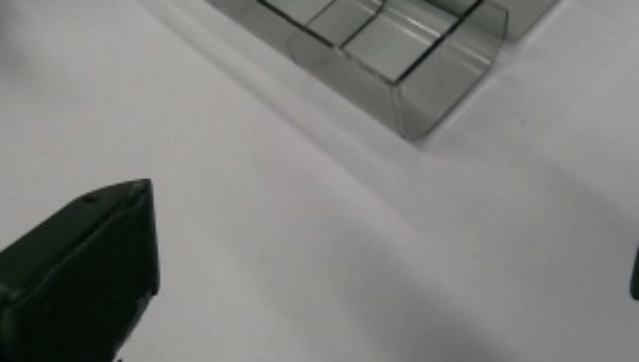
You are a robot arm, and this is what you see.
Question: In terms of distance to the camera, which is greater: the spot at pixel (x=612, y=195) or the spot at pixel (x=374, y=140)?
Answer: The spot at pixel (x=374, y=140).

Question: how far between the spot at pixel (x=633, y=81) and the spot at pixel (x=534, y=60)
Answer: 3.7 centimeters.

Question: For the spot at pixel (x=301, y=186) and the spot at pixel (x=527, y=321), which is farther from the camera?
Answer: The spot at pixel (x=301, y=186).

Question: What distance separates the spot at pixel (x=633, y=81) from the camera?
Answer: 18.1 centimeters.

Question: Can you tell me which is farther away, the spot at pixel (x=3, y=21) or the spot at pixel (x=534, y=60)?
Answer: The spot at pixel (x=3, y=21).

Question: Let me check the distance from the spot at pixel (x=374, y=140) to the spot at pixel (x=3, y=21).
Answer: 25.0 centimeters.

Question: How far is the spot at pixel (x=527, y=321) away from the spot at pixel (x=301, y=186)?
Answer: 9.4 centimeters.

